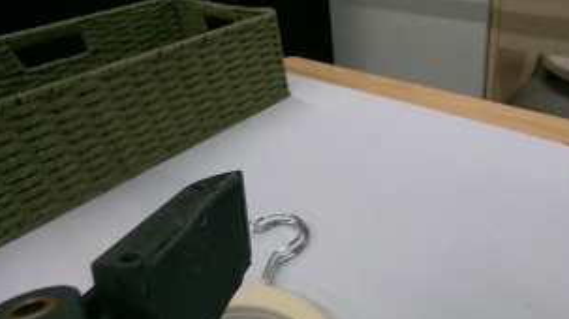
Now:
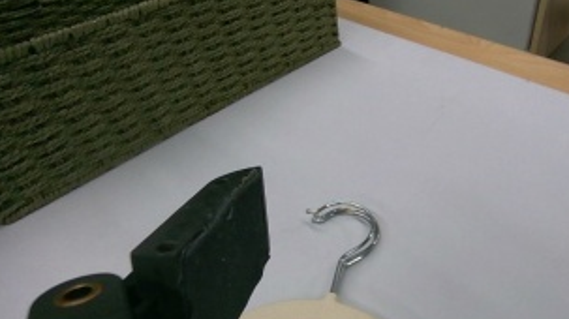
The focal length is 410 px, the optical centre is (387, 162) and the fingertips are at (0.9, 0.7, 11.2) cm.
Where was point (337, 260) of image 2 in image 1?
[270, 256]
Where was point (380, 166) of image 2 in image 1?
[315, 186]
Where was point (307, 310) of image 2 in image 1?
[241, 293]
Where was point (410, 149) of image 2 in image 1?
[342, 171]
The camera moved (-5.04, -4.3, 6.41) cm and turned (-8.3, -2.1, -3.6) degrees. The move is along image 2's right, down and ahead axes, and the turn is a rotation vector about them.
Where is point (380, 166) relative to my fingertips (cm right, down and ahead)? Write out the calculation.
Match in image 1: (315, 186)
Lens distortion: small
Without the rotation = (315, 186) rotated by (8.3, 2.1, 3.6) degrees = (331, 122)
Shift in x = 331 − 380 = -49 px
Pixels from centre = 331 − 387 = -56 px
Depth = (focal length × move right − pixels from centre × move ahead) / shift = (410 × (-5.04) − (-56) × 6.41) / (-49) = (-2066.4 − (-358.96)) / (-49) = -1707.44 / (-49) = 34.8 cm
Right of the camera = (x − centre x) × depth / focal length = (380 − 387) × 34.8 / 410 = -0.6 cm
Down from the camera = (y − centre y) × depth / focal length = (166 − 162) × 34.8 / 410 = 0.3 cm
Offset = (right, down, depth) − fingertips = (-0.6, 0.3, 34.8) − (0.9, 0.7, 11.2) = (-1.5, -0.4, 23.6) cm
Is that point where the fingertips would close? no
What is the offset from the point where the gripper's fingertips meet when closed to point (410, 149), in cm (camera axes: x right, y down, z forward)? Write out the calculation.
Match in image 1: (342, 171)
Lens distortion: small
Without the rotation = (342, 171) rotated by (8.3, 2.1, 3.6) degrees = (358, 109)
Shift in x = 358 − 410 = -52 px
Pixels from centre = 358 − 387 = -29 px
Depth = (focal length × move right − pixels from centre × move ahead) / shift = (410 × (-5.04) − (-29) × 6.41) / (-52) = (-2066.4 − (-185.89)) / (-52) = -1880.51 / (-52) = 36.2 cm
Right of the camera = (x − centre x) × depth / focal length = (410 − 387) × 36.2 / 410 = 2.0 cm
Down from the camera = (y − centre y) × depth / focal length = (149 − 162) × 36.2 / 410 = -1.1 cm
Offset = (right, down, depth) − fingertips = (2.0, -1.1, 36.2) − (0.9, 0.7, 11.2) = (1.1, -1.8, 25.0) cm
Is that point where the fingertips would close? no
